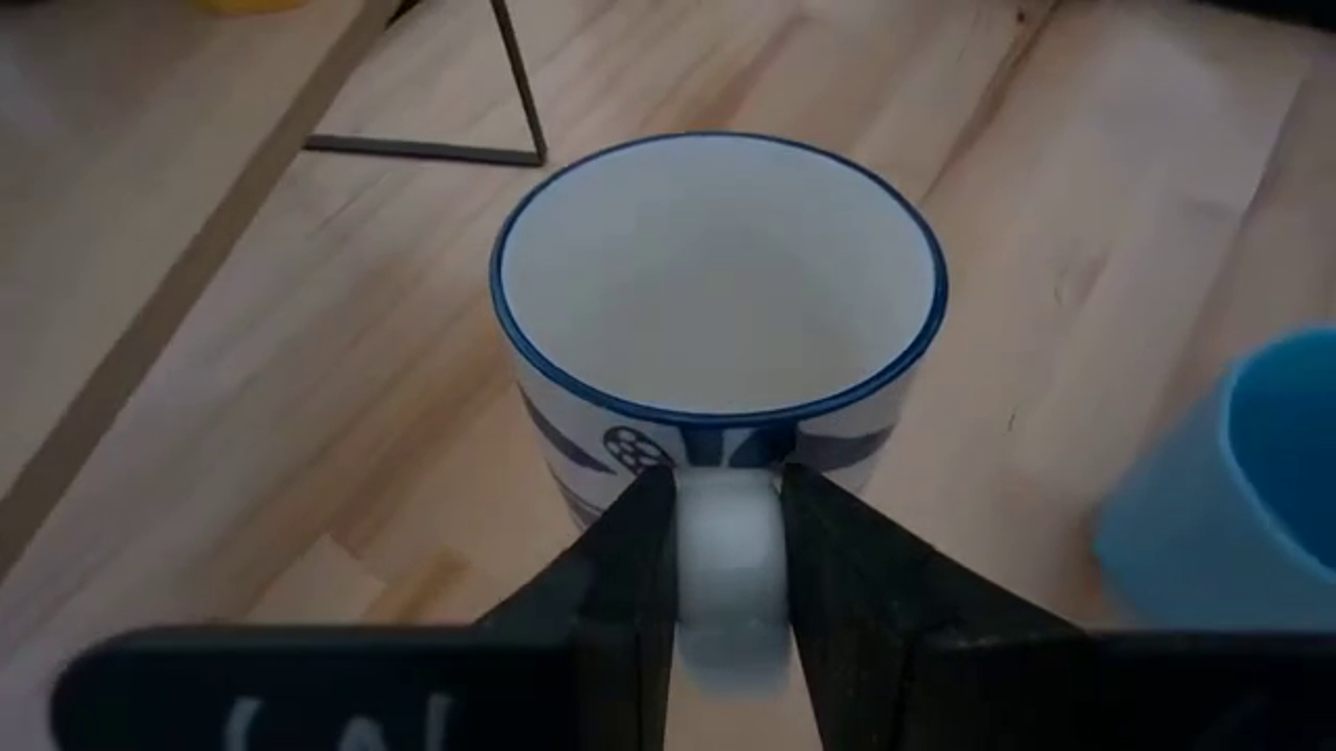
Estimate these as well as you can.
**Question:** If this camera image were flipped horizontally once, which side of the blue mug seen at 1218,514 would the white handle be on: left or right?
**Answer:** Right.

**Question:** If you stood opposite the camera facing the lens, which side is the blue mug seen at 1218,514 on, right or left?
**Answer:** Left.

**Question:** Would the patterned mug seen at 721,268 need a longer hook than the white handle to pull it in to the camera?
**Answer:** Yes.

